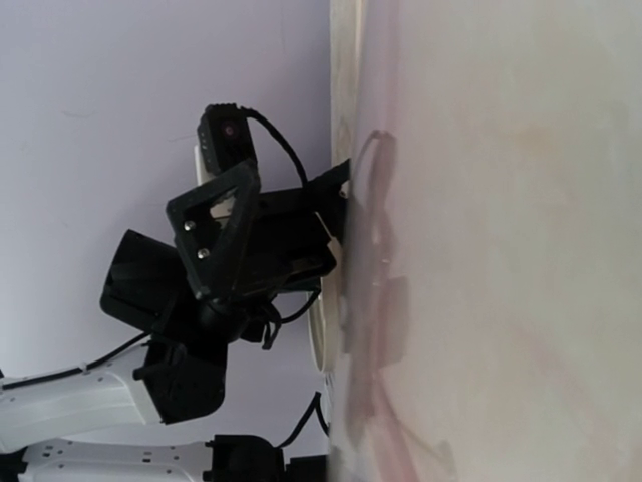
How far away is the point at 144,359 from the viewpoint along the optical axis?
1.409ft

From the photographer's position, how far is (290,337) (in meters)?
0.689

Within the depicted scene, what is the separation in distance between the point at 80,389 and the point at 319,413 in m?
0.302

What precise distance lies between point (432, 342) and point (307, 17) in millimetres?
425

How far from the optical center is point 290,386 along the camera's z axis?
71.6 centimetres

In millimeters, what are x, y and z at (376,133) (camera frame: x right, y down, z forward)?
(41, -73, 338)

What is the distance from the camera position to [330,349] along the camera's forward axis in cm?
50.2

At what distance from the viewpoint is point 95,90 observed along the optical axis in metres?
0.544

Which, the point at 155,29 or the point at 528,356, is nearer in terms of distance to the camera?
the point at 528,356

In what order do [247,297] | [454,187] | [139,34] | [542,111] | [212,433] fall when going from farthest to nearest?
1. [212,433]
2. [139,34]
3. [247,297]
4. [454,187]
5. [542,111]

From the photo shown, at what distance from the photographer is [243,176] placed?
273 millimetres

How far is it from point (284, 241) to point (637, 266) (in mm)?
276

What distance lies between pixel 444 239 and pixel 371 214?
0.426 ft

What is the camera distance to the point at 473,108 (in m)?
0.186

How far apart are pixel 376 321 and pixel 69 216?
1.389ft

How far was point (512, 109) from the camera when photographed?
0.157 meters

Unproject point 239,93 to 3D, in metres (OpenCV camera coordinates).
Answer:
(-0.087, -0.168, 0.567)

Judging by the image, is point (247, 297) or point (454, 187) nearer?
point (454, 187)

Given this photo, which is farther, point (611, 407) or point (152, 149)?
point (152, 149)

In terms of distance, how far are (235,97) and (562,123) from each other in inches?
19.07

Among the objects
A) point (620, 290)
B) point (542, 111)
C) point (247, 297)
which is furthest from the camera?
point (247, 297)

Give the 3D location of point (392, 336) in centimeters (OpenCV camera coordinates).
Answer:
(5.0, 6.3, 33.2)

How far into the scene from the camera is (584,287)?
0.125 meters
